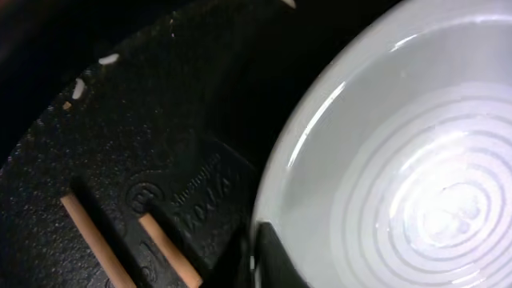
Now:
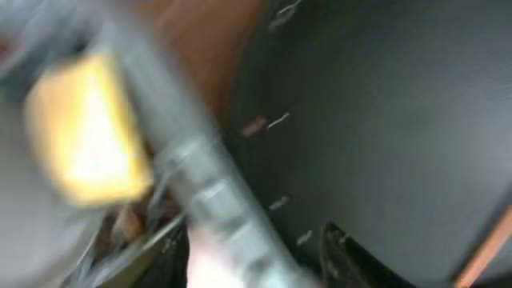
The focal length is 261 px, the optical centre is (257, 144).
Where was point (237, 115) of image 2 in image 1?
out of view
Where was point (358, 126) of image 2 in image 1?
out of view
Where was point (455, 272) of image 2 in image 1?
out of view
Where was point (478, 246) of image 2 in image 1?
out of view
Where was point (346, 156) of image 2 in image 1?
out of view
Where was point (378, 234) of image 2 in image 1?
out of view
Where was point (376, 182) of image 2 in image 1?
out of view
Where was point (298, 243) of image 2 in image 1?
out of view
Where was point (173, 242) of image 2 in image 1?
on the gripper
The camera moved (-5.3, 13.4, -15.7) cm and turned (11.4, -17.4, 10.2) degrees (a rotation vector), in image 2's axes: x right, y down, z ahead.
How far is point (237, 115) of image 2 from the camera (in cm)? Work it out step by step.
Same point in image 1: out of view, so can't triangulate
Depth by eye: about 26.8 cm
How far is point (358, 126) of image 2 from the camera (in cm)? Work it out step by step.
Same point in image 1: out of view, so can't triangulate
Depth by eye: about 25.5 cm
